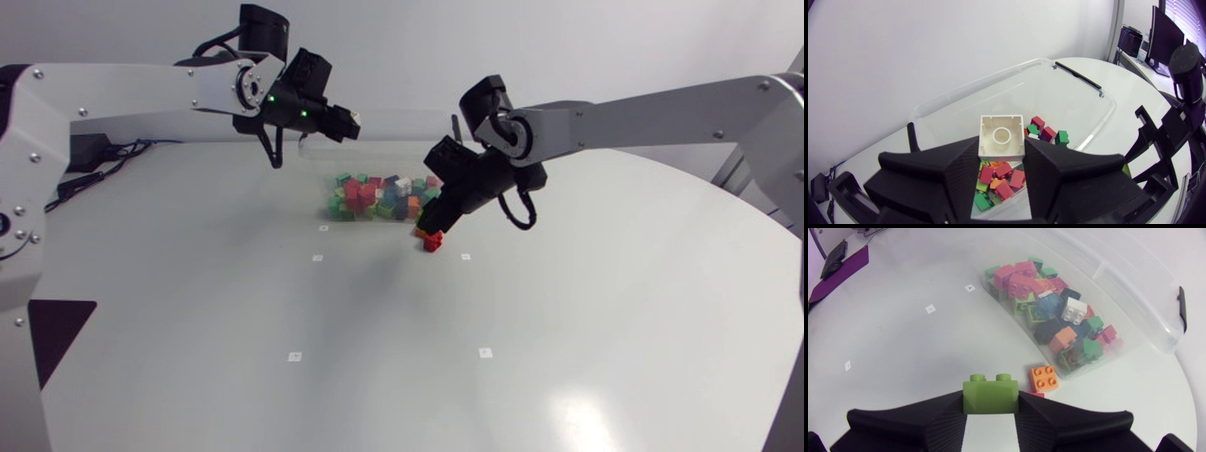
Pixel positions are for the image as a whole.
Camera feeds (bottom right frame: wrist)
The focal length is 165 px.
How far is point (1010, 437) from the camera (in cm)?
18.6
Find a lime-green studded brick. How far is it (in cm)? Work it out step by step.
Location: (990, 393)
Edges: (962, 394), (1018, 394)
Size in pixels = 1018 − 962 = 56 px
True size ≈ 3.2 cm
Depth = focal length × true size ÷ size in pixels = 165 × 3.2 ÷ 56 = 9.4 cm
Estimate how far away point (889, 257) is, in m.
0.374
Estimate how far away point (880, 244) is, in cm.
43.8
